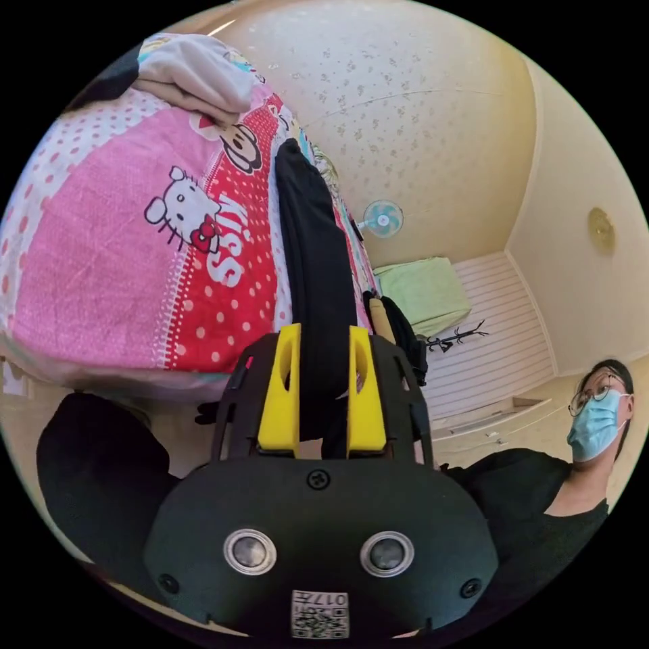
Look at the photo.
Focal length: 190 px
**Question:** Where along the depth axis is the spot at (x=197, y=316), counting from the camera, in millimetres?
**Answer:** About 117 millimetres.

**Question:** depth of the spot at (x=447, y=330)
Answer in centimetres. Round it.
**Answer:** It's about 224 centimetres away.

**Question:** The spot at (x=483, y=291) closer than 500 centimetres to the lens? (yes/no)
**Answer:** Yes

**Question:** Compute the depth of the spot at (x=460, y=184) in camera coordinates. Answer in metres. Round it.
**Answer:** It's roughly 1.22 metres from the lens.

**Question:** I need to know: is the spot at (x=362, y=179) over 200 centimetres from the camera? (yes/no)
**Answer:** No

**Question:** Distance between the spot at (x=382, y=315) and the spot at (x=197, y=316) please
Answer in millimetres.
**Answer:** About 738 millimetres apart.

